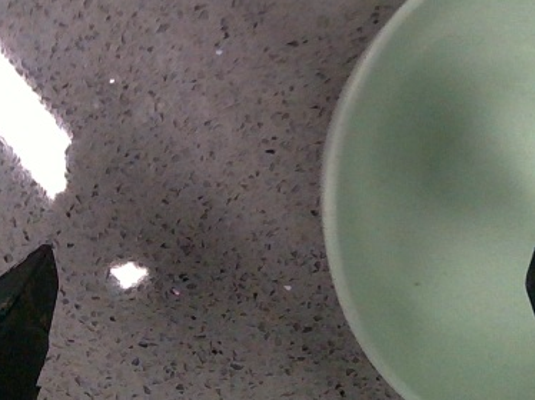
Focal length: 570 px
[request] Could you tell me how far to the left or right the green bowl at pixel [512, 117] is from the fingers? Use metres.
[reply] 0.081 to the right
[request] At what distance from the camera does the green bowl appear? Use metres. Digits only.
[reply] 0.182
